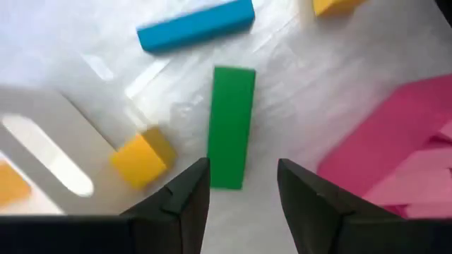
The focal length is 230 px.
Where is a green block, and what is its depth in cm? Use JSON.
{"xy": [234, 80], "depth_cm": 15.4}
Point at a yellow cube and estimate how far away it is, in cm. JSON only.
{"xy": [145, 158], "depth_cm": 15.3}
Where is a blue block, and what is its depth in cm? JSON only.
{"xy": [223, 20], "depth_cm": 14.4}
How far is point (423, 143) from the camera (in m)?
0.11
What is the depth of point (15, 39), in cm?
17.7
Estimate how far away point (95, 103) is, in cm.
18.4
